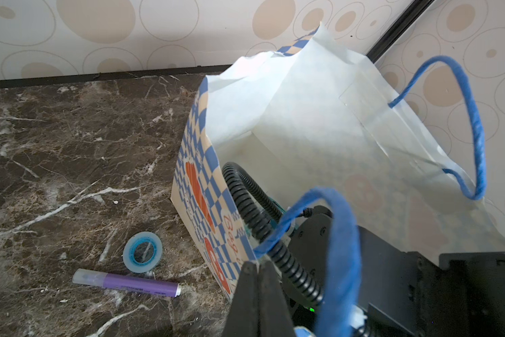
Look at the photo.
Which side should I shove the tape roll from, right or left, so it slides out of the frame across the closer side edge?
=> Right
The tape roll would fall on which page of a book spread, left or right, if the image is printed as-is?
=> Left
